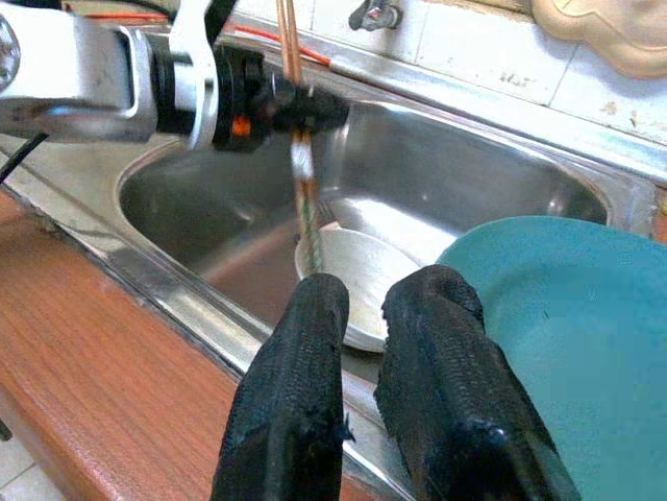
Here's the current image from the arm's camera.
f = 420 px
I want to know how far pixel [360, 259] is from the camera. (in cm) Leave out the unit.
47.1
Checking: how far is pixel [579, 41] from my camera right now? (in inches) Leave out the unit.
17.5
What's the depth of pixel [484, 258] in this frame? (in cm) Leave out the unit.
21.8
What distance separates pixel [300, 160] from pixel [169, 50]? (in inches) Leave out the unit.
4.1
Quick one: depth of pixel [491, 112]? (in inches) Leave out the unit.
19.9
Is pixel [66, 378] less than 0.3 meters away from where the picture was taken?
Yes.
